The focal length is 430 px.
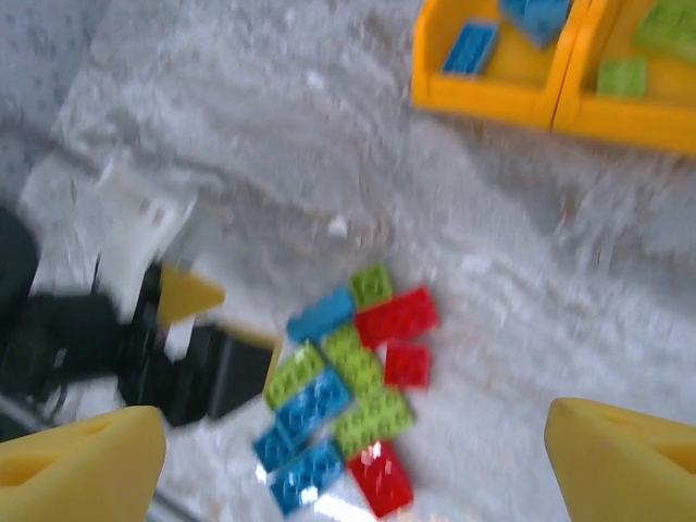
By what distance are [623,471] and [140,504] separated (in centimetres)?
9.0

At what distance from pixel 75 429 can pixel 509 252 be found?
0.322 m

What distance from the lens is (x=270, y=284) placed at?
16.49 inches

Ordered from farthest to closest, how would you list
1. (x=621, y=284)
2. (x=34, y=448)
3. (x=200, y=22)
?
1. (x=200, y=22)
2. (x=621, y=284)
3. (x=34, y=448)

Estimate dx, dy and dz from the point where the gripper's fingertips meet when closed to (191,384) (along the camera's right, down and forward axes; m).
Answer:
(-0.089, 0.033, 0.142)

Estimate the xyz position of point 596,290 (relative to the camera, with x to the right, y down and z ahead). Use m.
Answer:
(0.183, 0.022, 0.312)

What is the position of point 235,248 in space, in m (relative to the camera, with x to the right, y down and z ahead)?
(-0.120, -0.014, 0.447)

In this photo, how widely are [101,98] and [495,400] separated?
2.134 ft

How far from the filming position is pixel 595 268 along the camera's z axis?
316 millimetres

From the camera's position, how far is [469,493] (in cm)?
30.8

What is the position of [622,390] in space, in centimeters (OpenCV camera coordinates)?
(18.8, 8.9, 29.0)

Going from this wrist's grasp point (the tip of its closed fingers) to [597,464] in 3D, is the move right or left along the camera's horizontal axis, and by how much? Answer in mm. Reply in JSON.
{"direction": "right", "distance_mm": 44}

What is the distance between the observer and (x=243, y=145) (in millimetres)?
482

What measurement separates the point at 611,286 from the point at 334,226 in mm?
236

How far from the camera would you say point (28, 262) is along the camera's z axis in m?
0.161

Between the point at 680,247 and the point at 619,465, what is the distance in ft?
0.992

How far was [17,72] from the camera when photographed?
638 mm

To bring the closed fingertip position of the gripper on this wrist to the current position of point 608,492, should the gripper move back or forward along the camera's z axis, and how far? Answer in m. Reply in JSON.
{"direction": "back", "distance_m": 0.021}

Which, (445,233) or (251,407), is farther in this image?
(251,407)

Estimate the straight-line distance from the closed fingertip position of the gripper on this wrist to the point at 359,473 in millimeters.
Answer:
256

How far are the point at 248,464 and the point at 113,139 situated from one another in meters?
0.462

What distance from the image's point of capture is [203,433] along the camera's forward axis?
40.2 cm

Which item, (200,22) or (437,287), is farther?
(200,22)

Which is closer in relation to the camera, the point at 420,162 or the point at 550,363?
the point at 550,363

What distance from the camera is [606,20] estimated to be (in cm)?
30.6

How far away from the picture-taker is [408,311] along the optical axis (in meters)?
0.338

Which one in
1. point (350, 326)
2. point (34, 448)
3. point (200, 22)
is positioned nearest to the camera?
point (34, 448)
